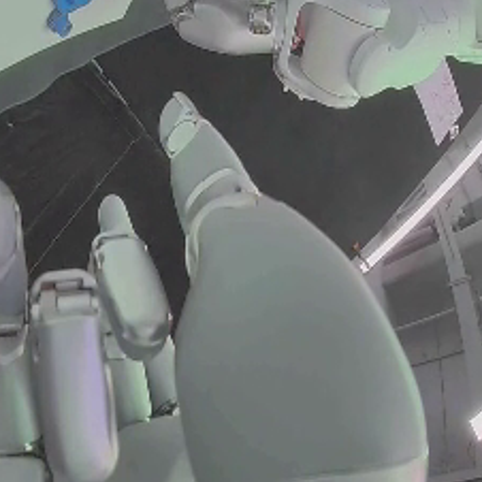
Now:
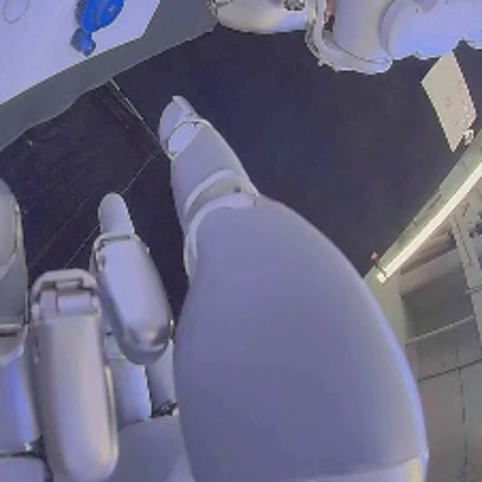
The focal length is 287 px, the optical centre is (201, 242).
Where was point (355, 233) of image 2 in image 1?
[338, 222]
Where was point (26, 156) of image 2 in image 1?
[5, 139]
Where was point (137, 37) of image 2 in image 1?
[118, 18]
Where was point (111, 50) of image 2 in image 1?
[91, 30]
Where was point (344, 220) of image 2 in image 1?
[327, 209]
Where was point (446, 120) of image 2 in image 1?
[432, 114]
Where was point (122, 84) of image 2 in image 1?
[105, 65]
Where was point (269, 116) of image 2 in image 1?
[254, 102]
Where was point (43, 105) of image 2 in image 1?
[19, 87]
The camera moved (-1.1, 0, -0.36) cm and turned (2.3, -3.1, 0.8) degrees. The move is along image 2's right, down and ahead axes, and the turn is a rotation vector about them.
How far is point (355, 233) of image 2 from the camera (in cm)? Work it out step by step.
Same point in image 1: (338, 222)
Lens distortion: too large to triangulate
Depth by eye ≈ 105.9 cm
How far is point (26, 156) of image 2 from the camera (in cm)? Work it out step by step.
Same point in image 1: (5, 139)
Lens distortion: too large to triangulate
Depth by eye ≈ 66.3 cm
